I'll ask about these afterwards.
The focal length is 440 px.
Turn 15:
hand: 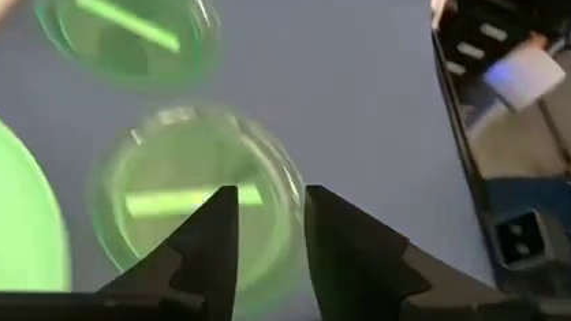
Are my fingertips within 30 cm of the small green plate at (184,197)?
yes

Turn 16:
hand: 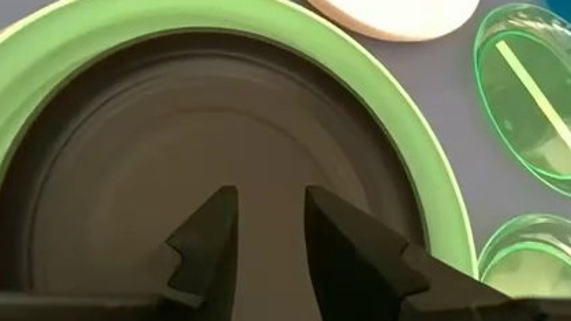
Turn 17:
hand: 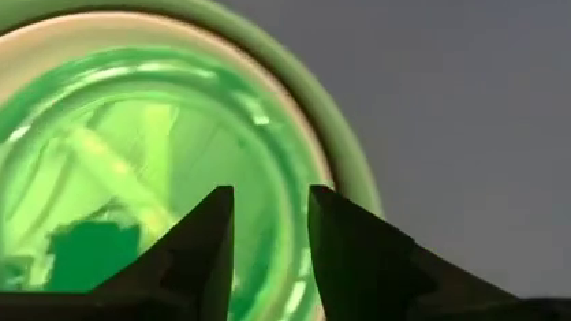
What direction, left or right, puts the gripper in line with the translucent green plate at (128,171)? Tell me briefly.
Confirmed: left.

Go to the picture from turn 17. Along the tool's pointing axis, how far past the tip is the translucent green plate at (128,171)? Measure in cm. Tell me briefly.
8.5 cm in the pointing direction.

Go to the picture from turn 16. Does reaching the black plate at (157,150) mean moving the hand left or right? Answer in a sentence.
The answer is left.

